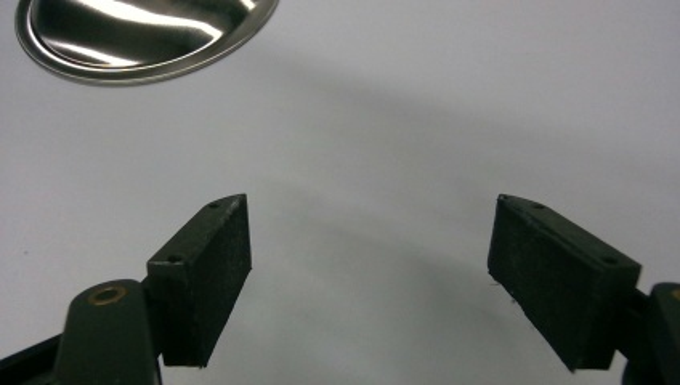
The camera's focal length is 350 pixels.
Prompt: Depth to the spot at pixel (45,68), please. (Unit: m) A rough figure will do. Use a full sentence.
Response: In this image, the depth of the spot at pixel (45,68) is roughly 0.17 metres.

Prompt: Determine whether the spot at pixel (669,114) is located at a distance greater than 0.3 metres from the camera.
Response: Nope

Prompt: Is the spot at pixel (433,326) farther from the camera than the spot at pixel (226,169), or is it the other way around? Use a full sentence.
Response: Of the pair the spot at pixel (433,326) and the spot at pixel (226,169), the one farther out is the spot at pixel (226,169).

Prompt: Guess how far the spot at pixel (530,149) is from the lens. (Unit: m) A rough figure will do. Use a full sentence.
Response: The spot at pixel (530,149) appears at a camera distance of 0.15 metres.

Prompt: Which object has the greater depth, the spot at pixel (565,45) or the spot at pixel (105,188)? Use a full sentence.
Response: Of the two, the spot at pixel (565,45) and the spot at pixel (105,188), the farther is the spot at pixel (565,45).

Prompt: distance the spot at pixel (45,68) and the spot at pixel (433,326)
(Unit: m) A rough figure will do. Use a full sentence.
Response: The segment joining the spot at pixel (45,68) and the spot at pixel (433,326) has a length of 0.21 metres.

